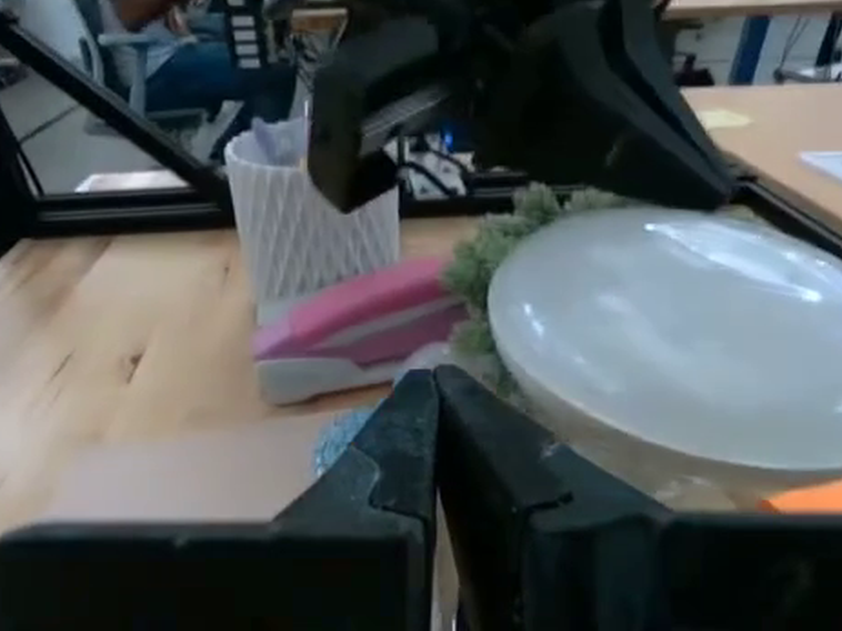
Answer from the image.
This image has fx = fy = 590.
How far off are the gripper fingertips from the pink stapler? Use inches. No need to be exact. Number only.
9
